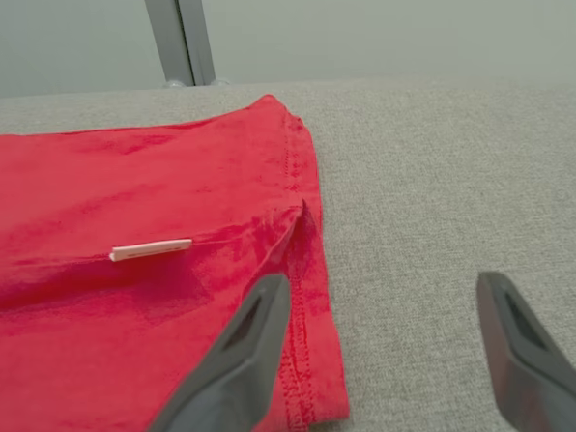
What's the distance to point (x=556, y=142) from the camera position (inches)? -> 12.2
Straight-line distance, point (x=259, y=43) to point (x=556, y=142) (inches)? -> 20.1
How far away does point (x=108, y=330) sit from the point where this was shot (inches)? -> 7.9
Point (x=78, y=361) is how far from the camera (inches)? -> 7.5
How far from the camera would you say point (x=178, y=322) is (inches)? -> 8.0
